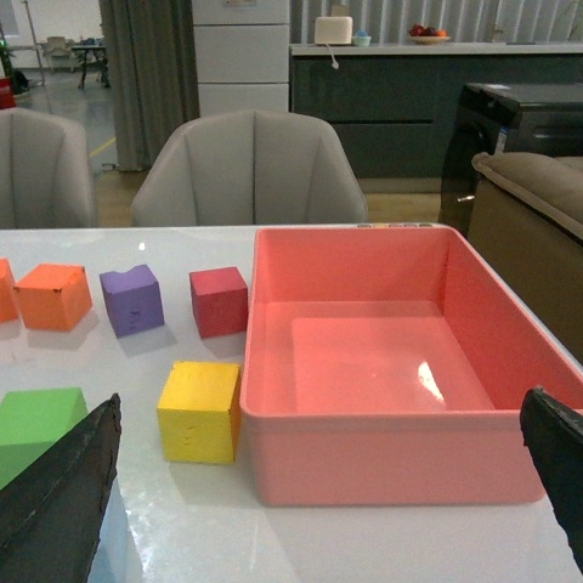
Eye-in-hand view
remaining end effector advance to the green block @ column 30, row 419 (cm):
20
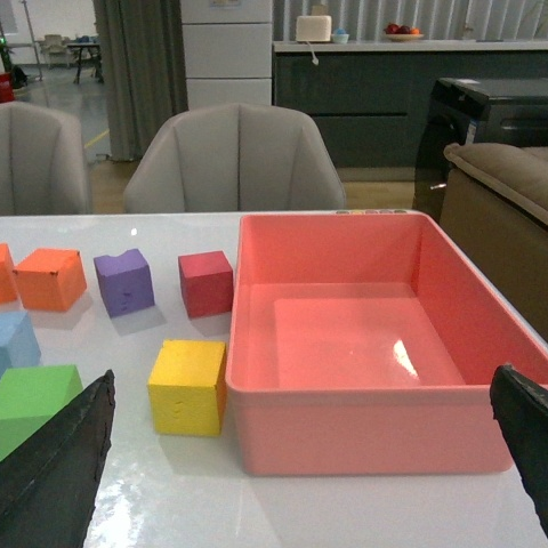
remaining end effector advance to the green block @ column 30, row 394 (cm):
20
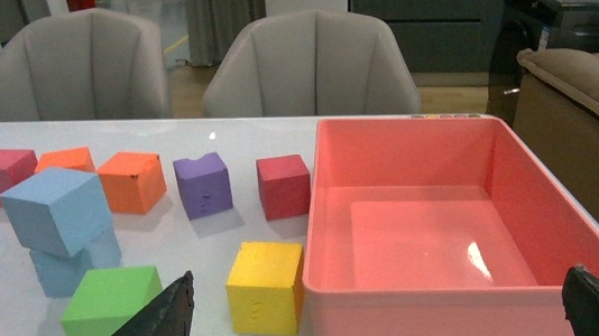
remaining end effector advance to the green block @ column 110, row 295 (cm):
20
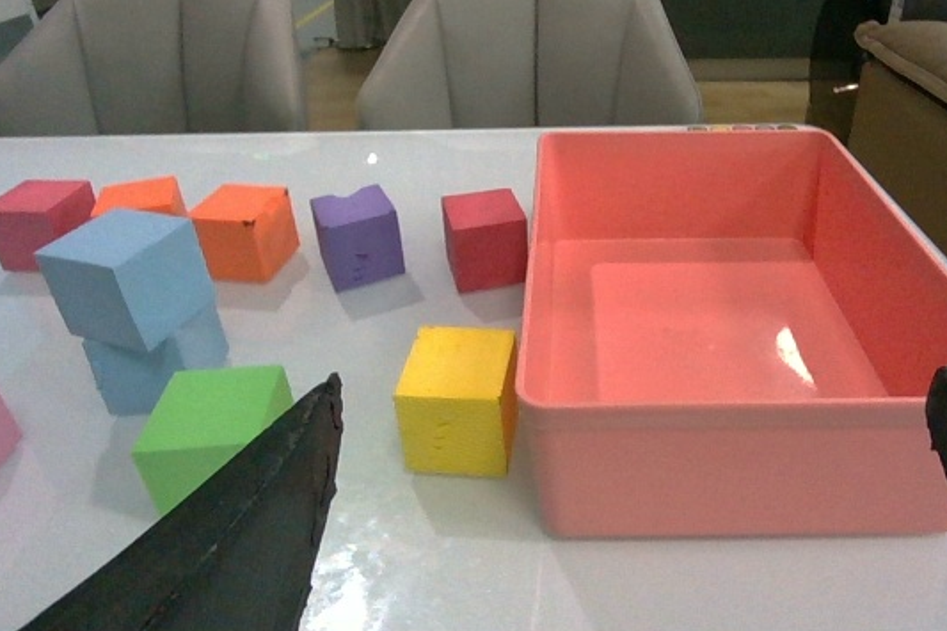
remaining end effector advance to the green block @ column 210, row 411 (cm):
20
